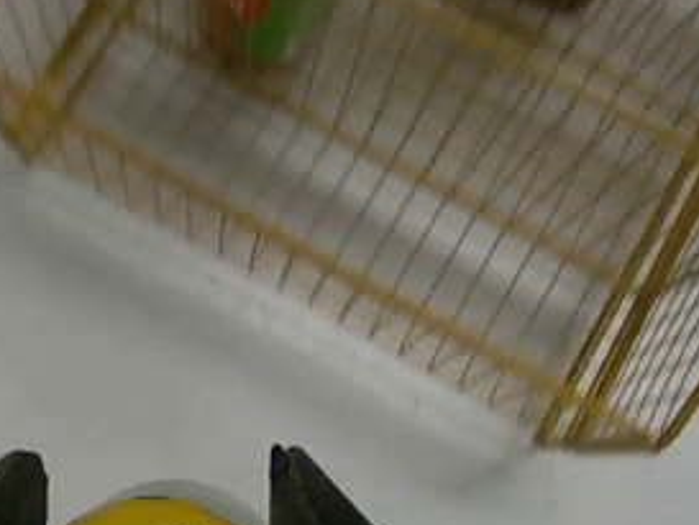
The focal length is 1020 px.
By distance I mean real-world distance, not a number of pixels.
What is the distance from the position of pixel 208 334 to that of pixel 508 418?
0.132 metres

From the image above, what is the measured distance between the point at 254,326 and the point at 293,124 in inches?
3.60

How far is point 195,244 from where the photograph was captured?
1.429 feet

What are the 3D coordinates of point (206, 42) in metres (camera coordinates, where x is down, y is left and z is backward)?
(-0.097, 0.064, -0.450)

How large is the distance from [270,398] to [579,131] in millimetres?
182

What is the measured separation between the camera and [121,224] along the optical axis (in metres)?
0.433

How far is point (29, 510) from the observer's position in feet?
0.406

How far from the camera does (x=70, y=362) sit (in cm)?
41.7

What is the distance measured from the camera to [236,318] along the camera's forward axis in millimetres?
431

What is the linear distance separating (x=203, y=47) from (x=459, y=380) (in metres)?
0.183

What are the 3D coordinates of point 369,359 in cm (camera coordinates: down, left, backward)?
(4.2, -0.8, -43.6)

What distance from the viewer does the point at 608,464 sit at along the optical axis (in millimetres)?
440

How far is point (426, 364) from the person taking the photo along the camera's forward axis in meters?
0.439

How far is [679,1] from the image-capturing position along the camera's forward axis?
0.491 m

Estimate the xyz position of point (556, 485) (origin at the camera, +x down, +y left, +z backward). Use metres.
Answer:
(0.094, -0.086, -0.435)

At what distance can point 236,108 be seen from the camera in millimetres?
450

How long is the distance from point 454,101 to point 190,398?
0.577 ft

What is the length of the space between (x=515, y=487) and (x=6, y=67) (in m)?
0.285
